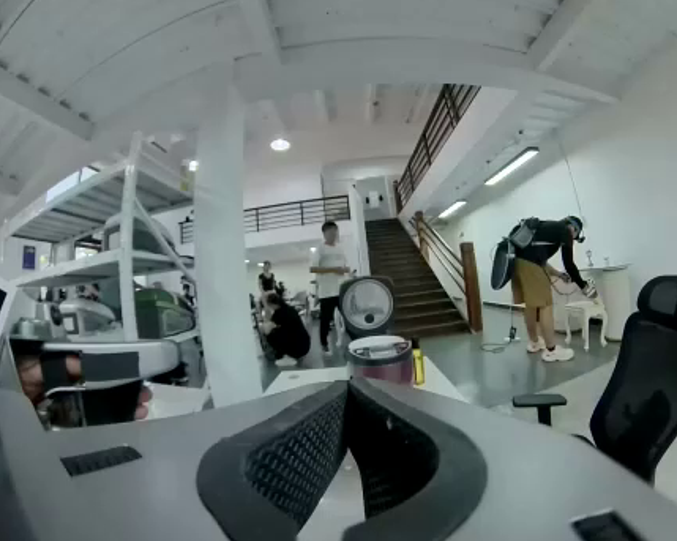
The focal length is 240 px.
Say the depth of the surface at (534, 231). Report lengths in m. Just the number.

1.698

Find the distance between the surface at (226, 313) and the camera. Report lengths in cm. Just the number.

123.7

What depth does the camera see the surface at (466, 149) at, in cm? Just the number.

268.2

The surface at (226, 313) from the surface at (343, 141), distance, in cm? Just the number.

656.2

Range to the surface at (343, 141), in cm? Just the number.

638.1

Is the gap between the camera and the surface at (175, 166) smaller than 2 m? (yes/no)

Yes

